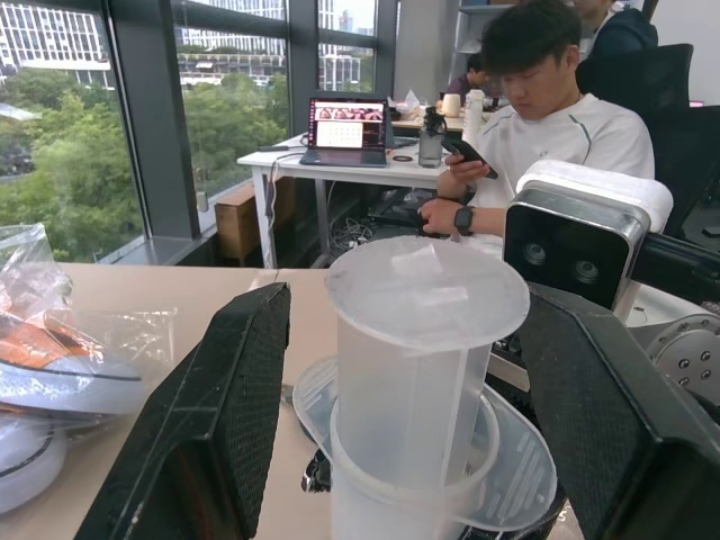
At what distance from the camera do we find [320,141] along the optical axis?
4.923 ft

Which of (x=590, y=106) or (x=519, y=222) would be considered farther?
(x=590, y=106)

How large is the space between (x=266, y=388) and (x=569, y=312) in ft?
0.19

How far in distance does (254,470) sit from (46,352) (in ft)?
1.12

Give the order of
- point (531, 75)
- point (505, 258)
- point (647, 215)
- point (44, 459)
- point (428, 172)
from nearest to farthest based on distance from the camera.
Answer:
point (647, 215) < point (505, 258) < point (44, 459) < point (531, 75) < point (428, 172)

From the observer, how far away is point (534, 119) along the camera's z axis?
1.03m

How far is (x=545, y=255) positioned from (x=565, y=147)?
94.4 centimetres

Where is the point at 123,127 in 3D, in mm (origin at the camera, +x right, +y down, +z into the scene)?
(-651, -407, 1215)

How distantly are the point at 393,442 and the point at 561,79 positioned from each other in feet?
3.52

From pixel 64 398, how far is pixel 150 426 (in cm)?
32.6

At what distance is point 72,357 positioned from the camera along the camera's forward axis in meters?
0.34

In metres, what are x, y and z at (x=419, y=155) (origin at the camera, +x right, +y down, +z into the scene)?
(0.190, -0.380, 1.418)

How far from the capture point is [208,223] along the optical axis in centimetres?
146.6

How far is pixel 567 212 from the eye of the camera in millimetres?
133

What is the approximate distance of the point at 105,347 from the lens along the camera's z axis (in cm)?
35.4

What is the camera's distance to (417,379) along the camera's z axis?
3.45 inches

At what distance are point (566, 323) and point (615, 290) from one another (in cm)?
7.3

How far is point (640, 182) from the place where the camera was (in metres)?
0.13

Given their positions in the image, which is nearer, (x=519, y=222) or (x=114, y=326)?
(x=519, y=222)

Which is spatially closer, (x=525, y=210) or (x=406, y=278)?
(x=406, y=278)

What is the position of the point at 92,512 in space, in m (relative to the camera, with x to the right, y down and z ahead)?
(-0.033, 0.029, 0.054)

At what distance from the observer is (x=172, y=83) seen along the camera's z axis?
1.18 m

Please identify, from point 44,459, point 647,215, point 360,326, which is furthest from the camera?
point 44,459
